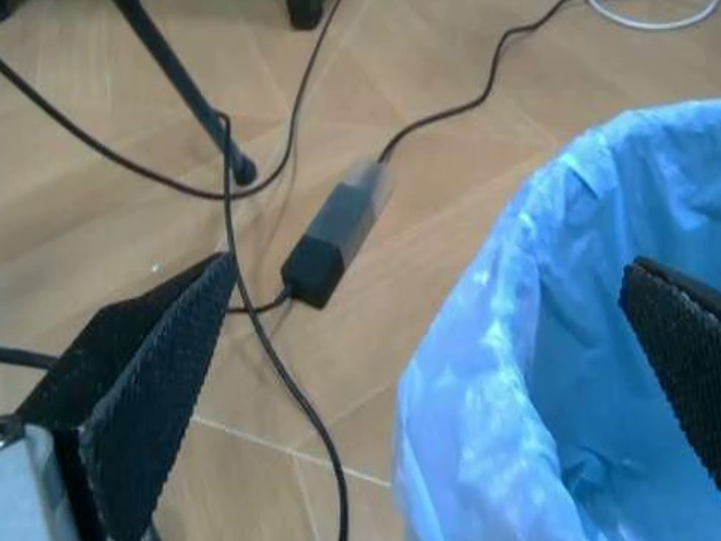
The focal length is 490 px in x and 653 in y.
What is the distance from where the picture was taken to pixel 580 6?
812 mm

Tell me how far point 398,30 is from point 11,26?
39.58 inches

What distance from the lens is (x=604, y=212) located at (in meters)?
0.23

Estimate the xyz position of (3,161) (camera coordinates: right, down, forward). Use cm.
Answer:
(-61.4, -14.1, 87.2)

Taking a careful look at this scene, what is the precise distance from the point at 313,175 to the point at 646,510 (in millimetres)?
498

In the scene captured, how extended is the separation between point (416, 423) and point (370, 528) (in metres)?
0.24

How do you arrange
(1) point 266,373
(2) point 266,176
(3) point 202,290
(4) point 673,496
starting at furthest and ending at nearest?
(2) point 266,176, (1) point 266,373, (4) point 673,496, (3) point 202,290

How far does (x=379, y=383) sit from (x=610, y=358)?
23.3cm

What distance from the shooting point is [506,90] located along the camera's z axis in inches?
28.05

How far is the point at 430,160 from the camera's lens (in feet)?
2.15

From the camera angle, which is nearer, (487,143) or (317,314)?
(317,314)

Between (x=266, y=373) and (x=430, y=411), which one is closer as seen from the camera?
(x=430, y=411)

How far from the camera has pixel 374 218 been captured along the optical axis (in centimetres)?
60.9

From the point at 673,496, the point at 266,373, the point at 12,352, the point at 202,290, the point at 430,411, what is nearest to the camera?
the point at 202,290

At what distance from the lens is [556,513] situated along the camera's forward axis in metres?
0.14

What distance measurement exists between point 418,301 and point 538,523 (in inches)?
15.42

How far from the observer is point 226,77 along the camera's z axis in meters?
0.90

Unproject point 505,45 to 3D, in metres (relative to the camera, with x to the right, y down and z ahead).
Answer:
(0.240, -0.278, 0.785)

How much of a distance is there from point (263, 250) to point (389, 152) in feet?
0.67

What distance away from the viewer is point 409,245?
22.63 inches

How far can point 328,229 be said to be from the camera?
1.882ft

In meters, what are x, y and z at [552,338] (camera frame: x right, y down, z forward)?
(0.102, 0.027, 0.253)
